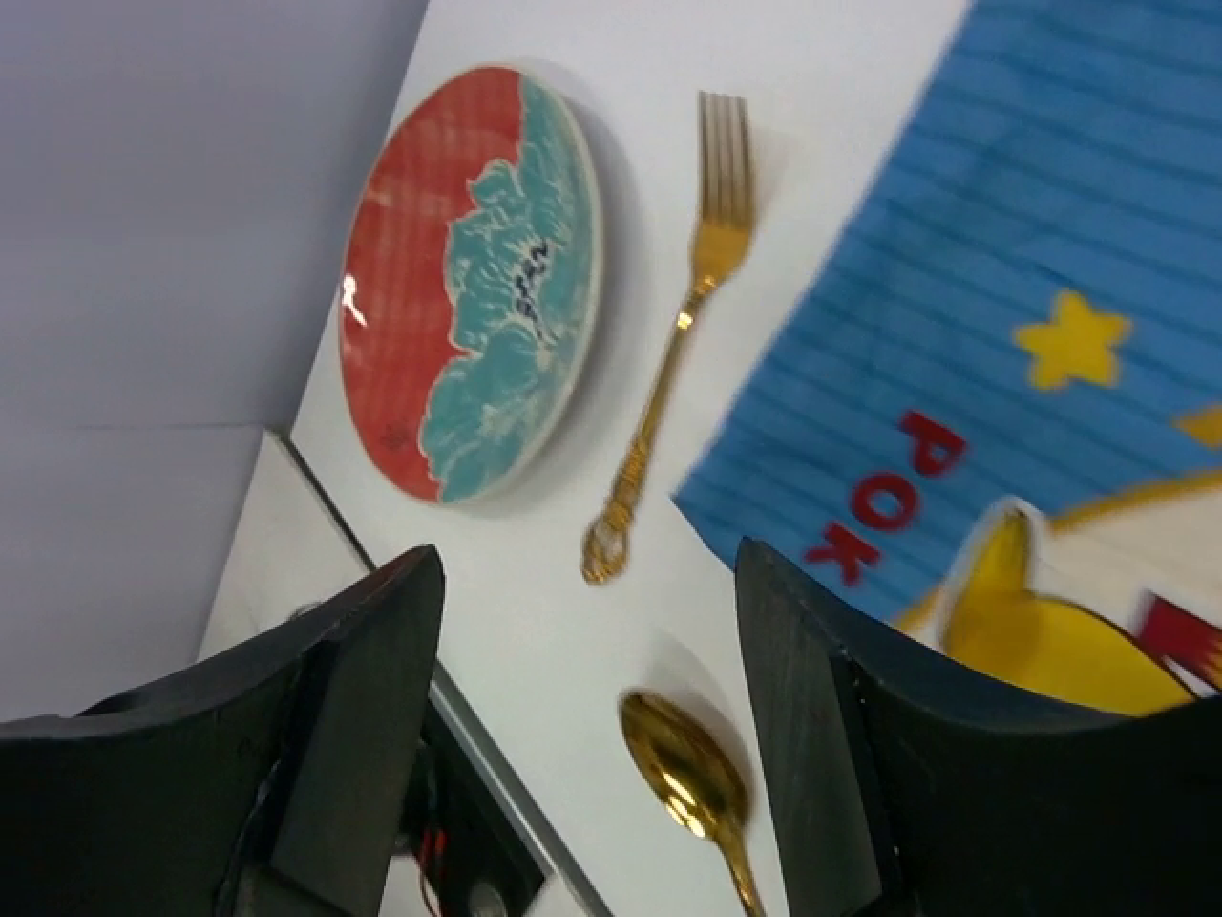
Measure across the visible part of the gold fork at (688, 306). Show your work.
Actual size: about 19.2 cm
Opposite edges: (620, 571), (743, 100)
Size in pixels = sqrt((743 - 620)^2 + (571 - 100)^2) = 487 px
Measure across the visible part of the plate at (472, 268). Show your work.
Actual size: about 20.7 cm
Opposite edges: (430, 501), (511, 69)
Size in pixels = sqrt((511 - 430)^2 + (501 - 69)^2) = 440 px
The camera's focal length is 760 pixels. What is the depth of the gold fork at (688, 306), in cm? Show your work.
Distance from the camera = focal length * actual size / size in pixels = 760 * 19.2 / 487 = 30.0 cm
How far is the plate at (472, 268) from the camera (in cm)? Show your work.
Distance from the camera = focal length * actual size / size in pixels = 760 * 20.7 / 440 = 35.8 cm
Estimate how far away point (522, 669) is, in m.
0.365
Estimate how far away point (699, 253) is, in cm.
29.6
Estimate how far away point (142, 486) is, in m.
0.530
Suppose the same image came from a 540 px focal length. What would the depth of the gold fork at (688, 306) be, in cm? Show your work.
Distance from the camera = focal length * actual size / size in pixels = 540 * 19.2 / 487 = 21.3 cm
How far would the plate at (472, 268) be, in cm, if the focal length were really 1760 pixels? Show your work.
Distance from the camera = focal length * actual size / size in pixels = 1760 * 20.7 / 440 = 82.8 cm
